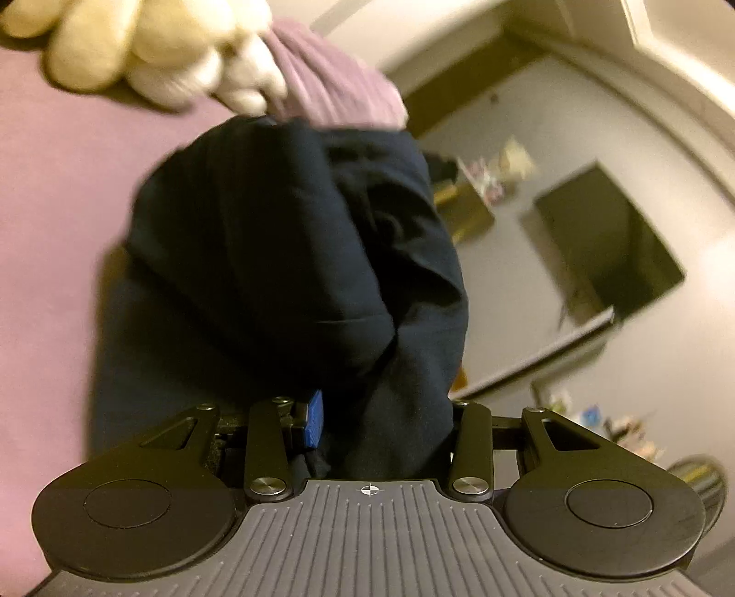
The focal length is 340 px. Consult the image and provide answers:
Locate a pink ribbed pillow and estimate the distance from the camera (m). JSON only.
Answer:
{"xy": [336, 87], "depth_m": 0.670}

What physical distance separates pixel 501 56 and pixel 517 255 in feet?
7.671

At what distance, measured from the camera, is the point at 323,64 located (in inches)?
25.32

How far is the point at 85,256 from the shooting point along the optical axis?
23.5 centimetres

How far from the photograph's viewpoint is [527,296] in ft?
6.011

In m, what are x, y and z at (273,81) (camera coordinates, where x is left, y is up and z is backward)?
(0.186, 0.452, -0.574)

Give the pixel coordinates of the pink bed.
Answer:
[51, 239]

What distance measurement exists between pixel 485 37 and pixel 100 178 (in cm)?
401.1

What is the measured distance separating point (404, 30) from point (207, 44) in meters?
1.799

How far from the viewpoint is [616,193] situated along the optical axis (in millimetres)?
1522

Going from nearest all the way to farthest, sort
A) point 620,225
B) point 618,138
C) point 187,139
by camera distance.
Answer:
point 187,139
point 620,225
point 618,138

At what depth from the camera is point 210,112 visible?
495 millimetres

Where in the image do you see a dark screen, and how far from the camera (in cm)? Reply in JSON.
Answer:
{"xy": [611, 244], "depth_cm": 146.9}

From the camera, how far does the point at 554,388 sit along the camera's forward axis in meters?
1.462

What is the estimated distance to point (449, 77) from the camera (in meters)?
2.936

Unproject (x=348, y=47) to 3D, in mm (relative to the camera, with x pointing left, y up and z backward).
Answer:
(93, 1499, -1598)

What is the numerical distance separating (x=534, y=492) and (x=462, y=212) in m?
2.351

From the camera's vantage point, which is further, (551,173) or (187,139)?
(551,173)

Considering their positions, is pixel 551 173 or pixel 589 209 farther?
pixel 551 173

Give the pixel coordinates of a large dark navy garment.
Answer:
(294, 257)

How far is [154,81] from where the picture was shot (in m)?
0.336

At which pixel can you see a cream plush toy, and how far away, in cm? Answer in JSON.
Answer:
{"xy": [152, 51], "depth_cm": 28.7}
